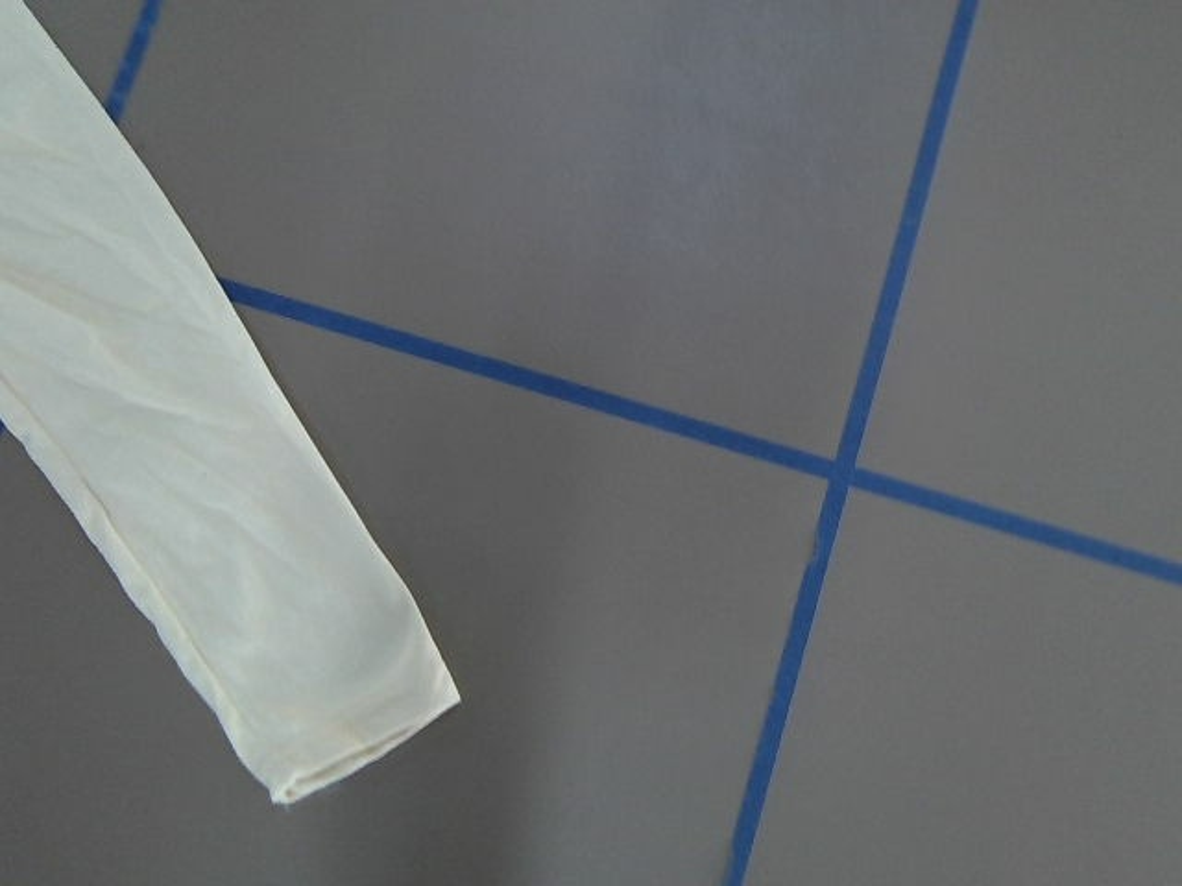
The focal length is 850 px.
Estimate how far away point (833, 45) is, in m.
0.436
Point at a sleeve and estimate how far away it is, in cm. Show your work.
Location: (141, 397)
Opposite edges: (43, 470), (249, 340)
Apparent size = √((249 − 43)² + (470 − 340)²) = 244 px
True size ≈ 11.7 cm
Depth = focal length × true size ÷ apparent size = 850 × 11.7 ÷ 244 = 40.8 cm
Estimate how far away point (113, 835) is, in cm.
39.5
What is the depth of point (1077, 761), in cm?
40.1
